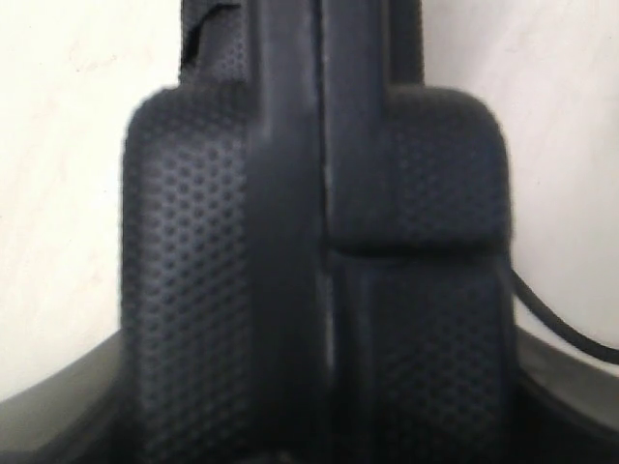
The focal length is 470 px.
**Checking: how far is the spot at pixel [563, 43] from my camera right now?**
238 millimeters.

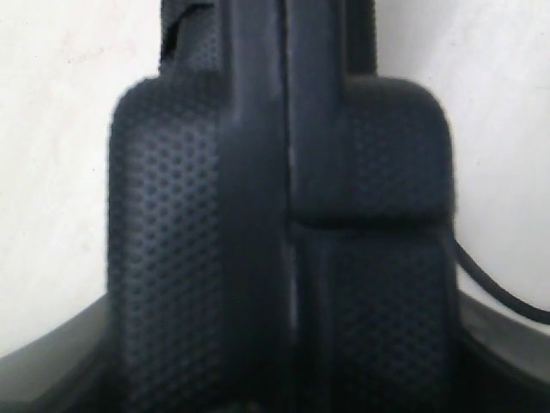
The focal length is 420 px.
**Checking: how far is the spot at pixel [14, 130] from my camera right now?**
384 millimeters.

